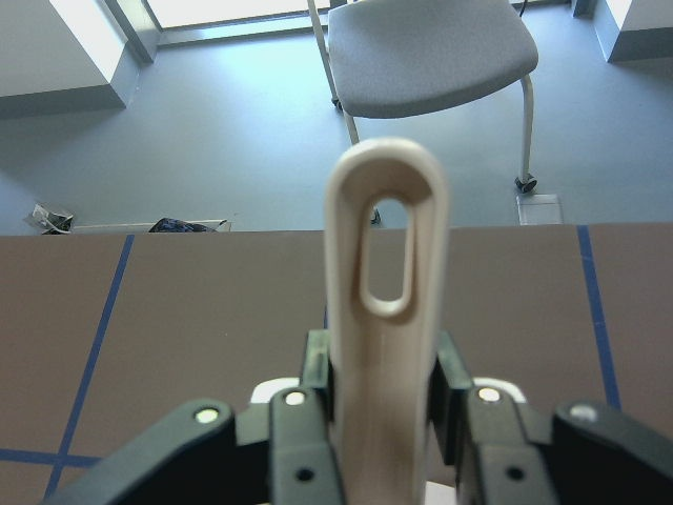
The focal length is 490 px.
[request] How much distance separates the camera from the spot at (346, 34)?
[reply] About 44.1 in from the camera.
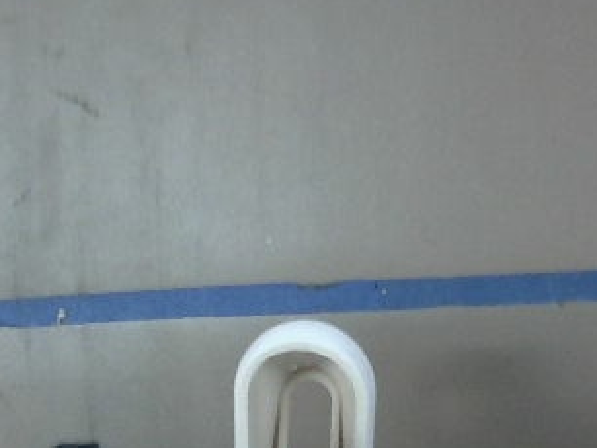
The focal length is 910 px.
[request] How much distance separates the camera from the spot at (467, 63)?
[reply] About 11.5 in from the camera.
